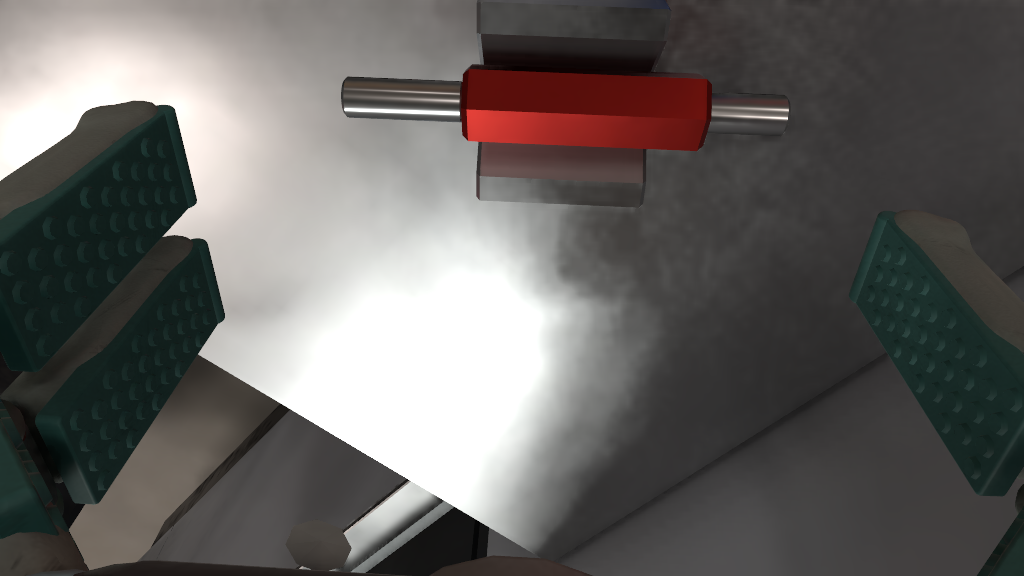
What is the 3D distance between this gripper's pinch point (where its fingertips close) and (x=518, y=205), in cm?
10.5

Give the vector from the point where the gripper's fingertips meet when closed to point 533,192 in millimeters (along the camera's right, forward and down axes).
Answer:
(2, 56, -15)

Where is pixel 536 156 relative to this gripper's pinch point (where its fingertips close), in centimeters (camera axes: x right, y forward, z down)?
(0.3, 5.5, -2.5)

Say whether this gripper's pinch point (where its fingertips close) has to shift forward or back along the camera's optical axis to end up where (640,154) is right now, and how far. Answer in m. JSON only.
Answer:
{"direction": "forward", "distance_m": 0.055}

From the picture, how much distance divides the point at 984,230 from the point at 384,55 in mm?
198

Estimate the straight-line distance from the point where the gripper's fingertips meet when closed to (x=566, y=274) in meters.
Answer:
0.119

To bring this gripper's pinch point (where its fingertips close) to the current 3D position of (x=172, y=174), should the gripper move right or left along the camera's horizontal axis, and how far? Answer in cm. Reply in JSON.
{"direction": "left", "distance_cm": 6.0}

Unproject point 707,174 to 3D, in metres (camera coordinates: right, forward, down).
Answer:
(0.061, 0.227, -0.036)

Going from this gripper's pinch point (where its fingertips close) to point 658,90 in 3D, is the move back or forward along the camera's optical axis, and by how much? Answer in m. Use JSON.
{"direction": "forward", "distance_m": 0.040}

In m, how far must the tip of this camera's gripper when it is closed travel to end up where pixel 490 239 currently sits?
0.112

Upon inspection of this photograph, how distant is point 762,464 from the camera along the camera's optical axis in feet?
0.924

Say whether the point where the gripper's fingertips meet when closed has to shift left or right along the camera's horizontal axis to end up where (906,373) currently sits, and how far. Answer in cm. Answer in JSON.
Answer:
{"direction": "right", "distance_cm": 6.0}

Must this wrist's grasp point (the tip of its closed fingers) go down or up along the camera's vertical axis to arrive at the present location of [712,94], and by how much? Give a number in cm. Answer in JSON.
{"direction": "up", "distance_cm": 3.8}

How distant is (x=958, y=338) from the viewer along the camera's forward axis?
10.2 centimetres

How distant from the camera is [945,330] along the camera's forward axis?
0.105 meters

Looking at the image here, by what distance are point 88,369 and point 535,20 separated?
0.115 m

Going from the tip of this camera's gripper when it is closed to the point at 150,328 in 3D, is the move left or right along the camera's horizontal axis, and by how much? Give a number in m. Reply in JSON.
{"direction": "left", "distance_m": 0.062}

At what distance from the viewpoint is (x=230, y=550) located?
0.793 meters

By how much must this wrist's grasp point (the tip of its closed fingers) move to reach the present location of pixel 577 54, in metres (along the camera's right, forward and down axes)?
(0.013, 0.042, -0.047)

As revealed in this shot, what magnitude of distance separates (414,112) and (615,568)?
0.729 feet
